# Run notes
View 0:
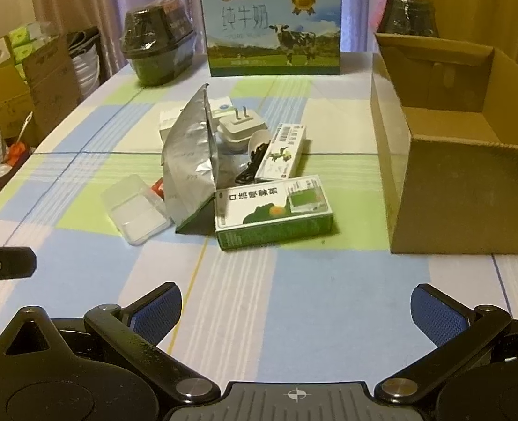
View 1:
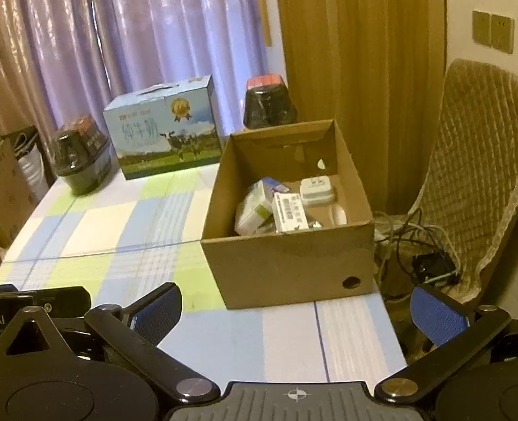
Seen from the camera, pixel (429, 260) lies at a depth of 895 mm.
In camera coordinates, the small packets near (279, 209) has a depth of 518 mm.
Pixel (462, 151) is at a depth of 840 mm.
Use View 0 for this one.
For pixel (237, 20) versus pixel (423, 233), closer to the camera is pixel (423, 233).
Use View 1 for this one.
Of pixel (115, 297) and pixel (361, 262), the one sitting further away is pixel (115, 297).
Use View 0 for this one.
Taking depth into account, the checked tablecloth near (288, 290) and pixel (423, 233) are 151 mm apart.
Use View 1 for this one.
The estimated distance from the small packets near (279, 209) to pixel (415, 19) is 774 mm.
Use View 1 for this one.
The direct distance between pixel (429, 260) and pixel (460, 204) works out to 182 mm.
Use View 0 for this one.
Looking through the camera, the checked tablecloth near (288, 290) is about 340 mm away.
